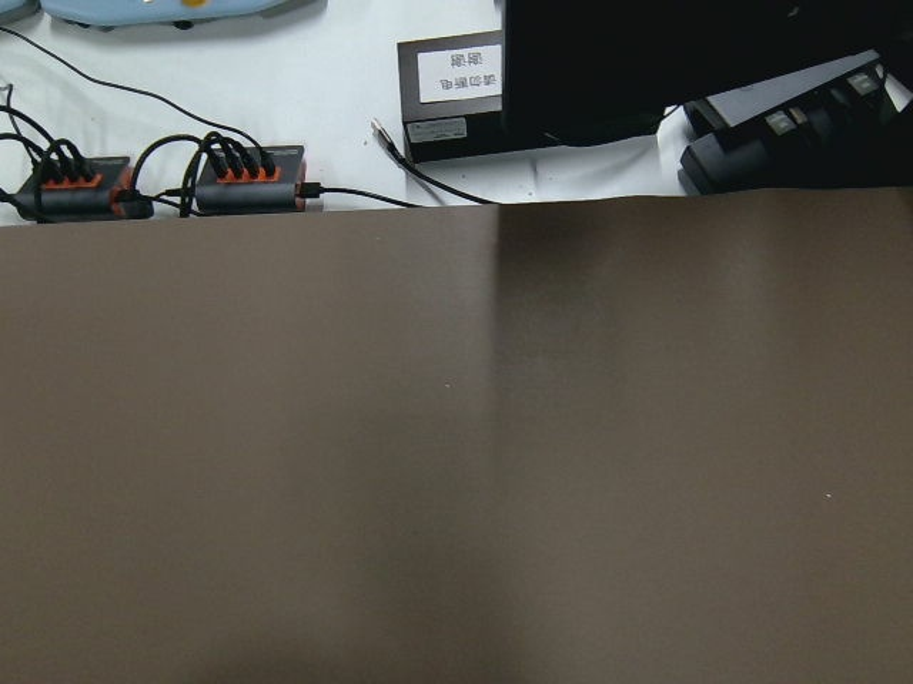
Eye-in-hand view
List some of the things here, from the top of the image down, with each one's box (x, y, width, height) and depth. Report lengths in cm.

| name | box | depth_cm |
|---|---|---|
| black monitor | [504, 0, 409, 144] | 41.0 |
| black box | [398, 31, 158, 131] | 55.7 |
| black electronic device | [683, 50, 196, 85] | 53.9 |
| black electronic device | [682, 63, 215, 131] | 53.9 |
| black cable | [180, 144, 24, 74] | 55.5 |
| black electronic device | [195, 145, 110, 69] | 58.8 |
| black electronic device | [14, 157, 139, 65] | 60.3 |

